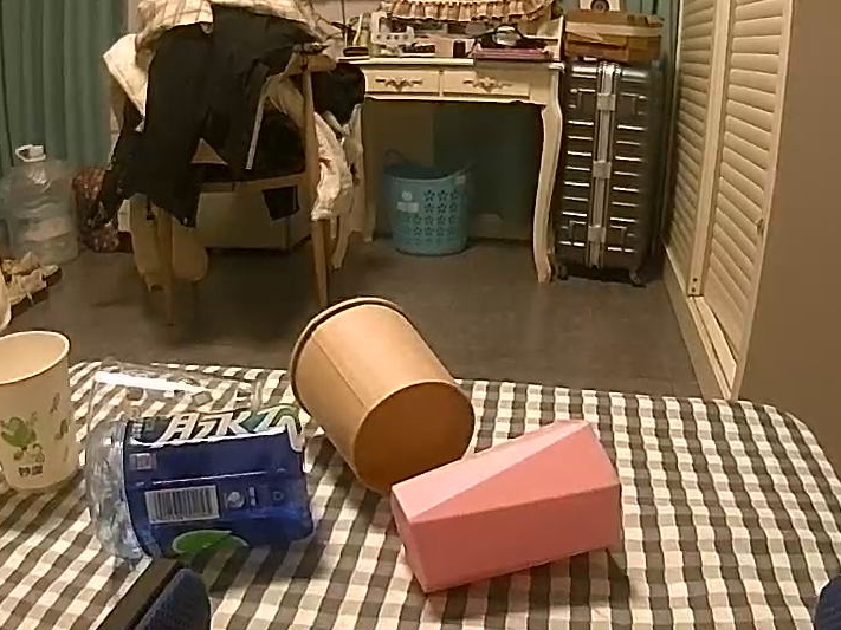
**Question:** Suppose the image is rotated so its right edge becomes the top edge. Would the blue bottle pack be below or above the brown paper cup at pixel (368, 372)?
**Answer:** below

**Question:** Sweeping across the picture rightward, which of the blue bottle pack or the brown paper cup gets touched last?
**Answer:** the brown paper cup

